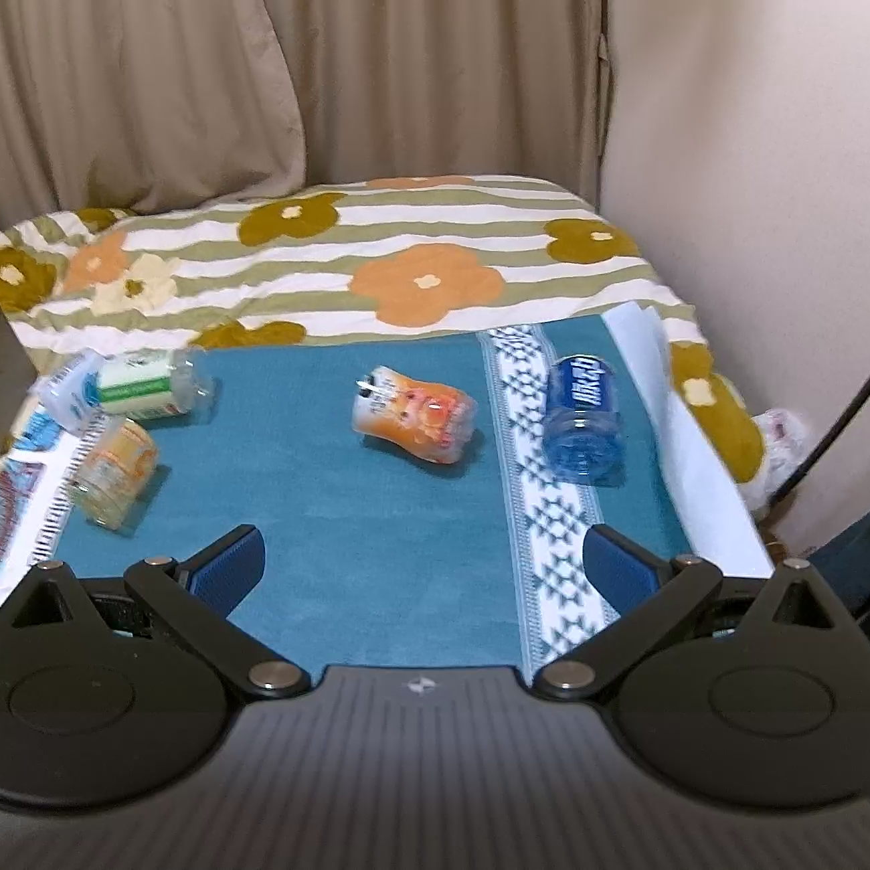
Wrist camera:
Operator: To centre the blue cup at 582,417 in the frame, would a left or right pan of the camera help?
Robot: right
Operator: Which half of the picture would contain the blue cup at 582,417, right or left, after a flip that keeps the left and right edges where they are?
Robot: right
